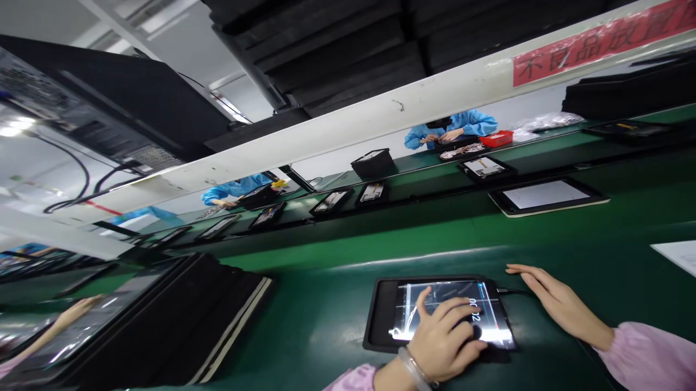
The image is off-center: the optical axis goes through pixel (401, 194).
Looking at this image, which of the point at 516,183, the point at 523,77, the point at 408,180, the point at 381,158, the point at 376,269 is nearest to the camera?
the point at 523,77

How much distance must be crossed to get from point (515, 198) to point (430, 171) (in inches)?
16.99

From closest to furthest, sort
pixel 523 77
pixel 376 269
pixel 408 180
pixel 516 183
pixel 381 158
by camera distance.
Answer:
pixel 523 77, pixel 376 269, pixel 516 183, pixel 408 180, pixel 381 158

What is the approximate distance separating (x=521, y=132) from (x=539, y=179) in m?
0.51

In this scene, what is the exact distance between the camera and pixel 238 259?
25.82 inches

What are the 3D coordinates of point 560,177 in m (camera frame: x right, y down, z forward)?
(0.526, -0.074, 0.562)

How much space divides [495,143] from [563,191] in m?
0.51

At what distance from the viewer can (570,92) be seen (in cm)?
92.3

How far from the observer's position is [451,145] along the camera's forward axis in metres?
1.08

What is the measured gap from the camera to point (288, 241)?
0.70 meters

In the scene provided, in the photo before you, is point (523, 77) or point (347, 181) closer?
point (523, 77)

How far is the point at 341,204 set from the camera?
86.3 cm

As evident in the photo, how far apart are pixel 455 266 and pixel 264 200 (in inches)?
57.35

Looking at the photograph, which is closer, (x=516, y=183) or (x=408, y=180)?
(x=516, y=183)

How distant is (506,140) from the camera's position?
2.894 feet

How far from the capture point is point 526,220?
1.535ft

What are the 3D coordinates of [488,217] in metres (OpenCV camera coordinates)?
(0.257, 0.093, 0.507)

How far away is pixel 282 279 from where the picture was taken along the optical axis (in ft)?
1.79

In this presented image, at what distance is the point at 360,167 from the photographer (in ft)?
3.33

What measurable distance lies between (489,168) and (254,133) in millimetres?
752

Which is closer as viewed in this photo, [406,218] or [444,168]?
[406,218]

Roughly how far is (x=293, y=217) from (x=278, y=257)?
1.187ft

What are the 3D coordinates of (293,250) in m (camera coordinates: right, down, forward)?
(-0.401, 0.276, 0.625)
